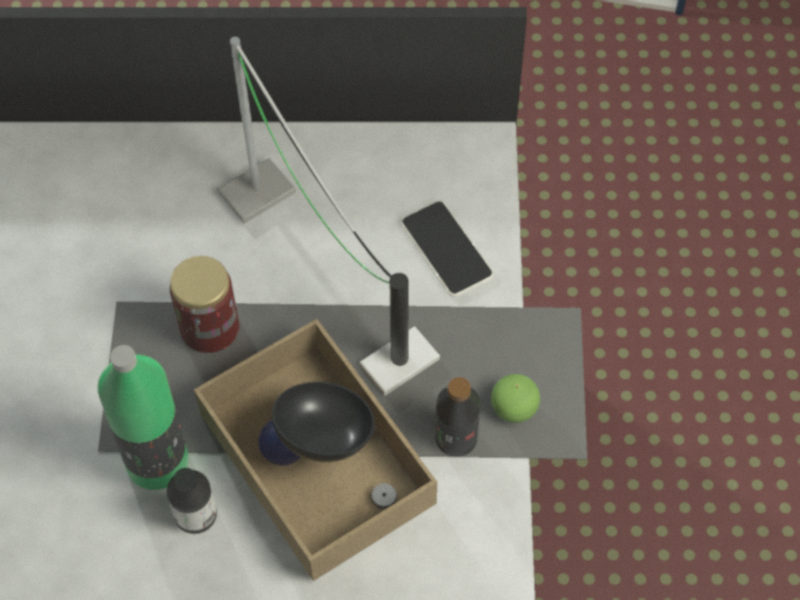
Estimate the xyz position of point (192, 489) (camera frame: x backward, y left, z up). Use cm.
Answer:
(-209.4, 27.0, -24.7)

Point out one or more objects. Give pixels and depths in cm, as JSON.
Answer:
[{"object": "bottle", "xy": [142, 418], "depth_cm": 202.4}]

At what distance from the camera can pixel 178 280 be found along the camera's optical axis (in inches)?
87.36

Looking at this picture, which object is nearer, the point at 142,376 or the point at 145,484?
the point at 142,376

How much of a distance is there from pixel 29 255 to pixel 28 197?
10.5 centimetres

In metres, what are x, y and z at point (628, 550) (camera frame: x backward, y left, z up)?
(-3.035, -0.432, -0.473)

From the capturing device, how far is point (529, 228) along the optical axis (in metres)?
3.40

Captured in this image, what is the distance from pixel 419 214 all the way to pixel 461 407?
40.9 cm

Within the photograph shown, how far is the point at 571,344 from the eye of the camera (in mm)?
2325

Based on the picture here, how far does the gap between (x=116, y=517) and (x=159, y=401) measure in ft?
0.84

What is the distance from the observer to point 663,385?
10.530 ft

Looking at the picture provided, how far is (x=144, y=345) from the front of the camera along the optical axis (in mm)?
2327

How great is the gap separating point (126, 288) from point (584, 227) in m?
1.30

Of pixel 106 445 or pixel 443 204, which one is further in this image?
pixel 443 204

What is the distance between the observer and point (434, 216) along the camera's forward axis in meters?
2.43

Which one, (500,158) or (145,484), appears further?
(500,158)

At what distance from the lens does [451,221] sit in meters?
2.42

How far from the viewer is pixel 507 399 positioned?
2.22 m
